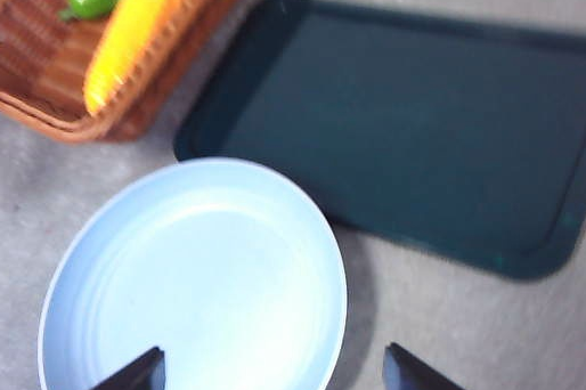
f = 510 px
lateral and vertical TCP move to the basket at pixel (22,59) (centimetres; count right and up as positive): (-22, +5)
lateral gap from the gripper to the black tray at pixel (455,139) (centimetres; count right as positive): +11
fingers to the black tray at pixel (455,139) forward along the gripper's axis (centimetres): 21
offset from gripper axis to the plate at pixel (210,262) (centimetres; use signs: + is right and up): (-4, -7)
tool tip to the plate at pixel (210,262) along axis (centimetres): 21
